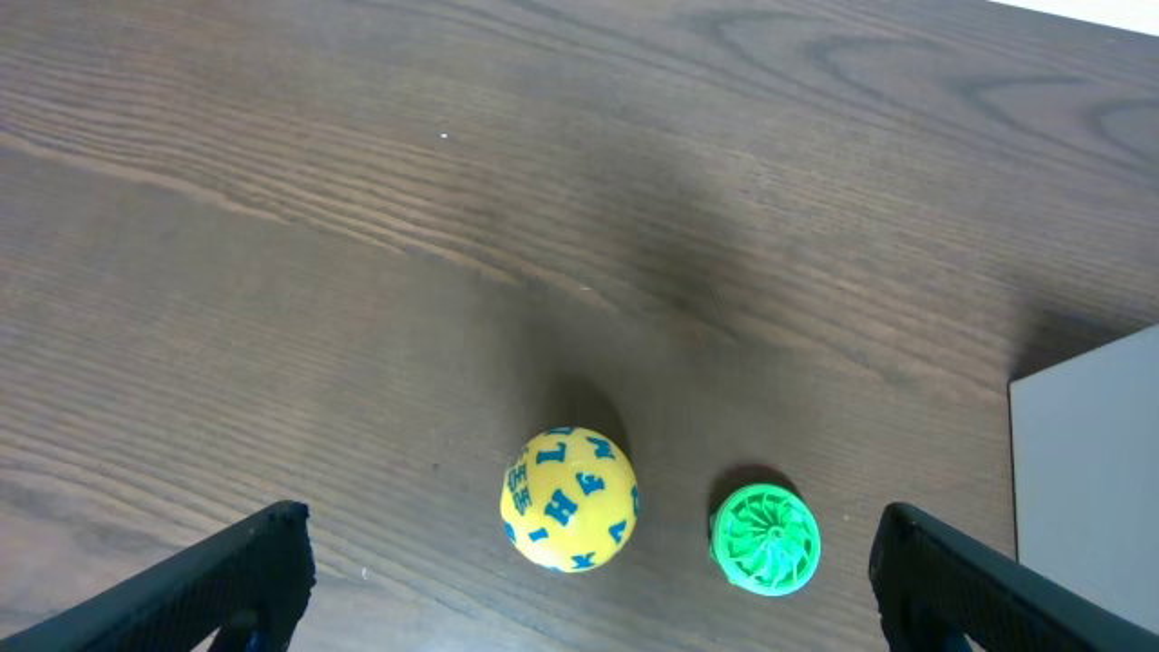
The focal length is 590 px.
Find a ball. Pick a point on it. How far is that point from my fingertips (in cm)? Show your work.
Where the fingertips would meet: at (578, 535), depth ≈ 9.5 cm
Ball: at (569, 500), depth ≈ 25.1 cm
Ahead = object depth - fingertip depth = 25.1 - 9.5 = 15.6 cm
Right of the fingertips ≈ -0.5 cm
Down from the fingertips ≈ 4.1 cm
Distance = √(ahead² + right² + down²) = √(15.6² + (-0.5)² + 4.1²) = 16.1 cm
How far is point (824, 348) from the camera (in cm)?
35.0
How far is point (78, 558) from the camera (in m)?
0.293
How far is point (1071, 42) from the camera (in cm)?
45.0
